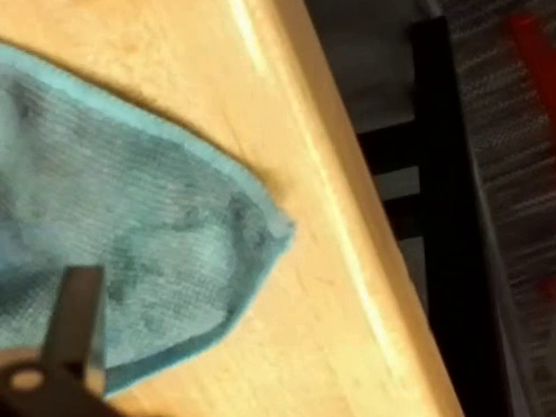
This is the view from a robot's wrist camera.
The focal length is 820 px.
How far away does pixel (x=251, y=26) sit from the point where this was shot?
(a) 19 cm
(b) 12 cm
(a)
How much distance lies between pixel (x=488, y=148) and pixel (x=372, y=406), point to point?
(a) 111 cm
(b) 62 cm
(a)
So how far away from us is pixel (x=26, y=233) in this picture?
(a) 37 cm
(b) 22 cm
(b)
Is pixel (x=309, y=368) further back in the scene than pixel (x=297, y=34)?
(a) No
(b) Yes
(b)
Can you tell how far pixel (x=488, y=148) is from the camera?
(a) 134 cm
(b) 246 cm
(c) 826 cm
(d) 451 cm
(a)
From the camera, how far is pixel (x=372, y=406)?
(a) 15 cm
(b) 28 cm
(b)
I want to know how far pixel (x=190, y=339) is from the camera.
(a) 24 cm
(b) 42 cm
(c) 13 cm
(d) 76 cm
(a)
